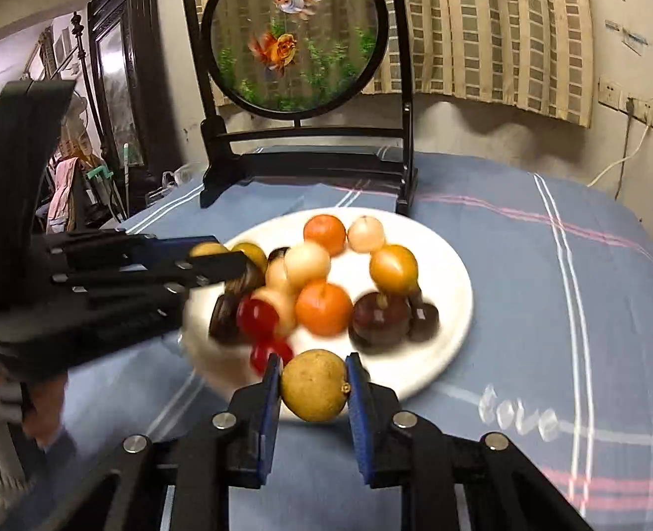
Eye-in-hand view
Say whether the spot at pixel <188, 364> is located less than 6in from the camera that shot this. No.
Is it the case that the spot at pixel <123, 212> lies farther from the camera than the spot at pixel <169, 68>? Yes.
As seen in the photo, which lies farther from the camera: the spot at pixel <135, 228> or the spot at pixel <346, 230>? The spot at pixel <135, 228>.
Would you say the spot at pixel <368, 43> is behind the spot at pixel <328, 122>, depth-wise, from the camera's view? No.
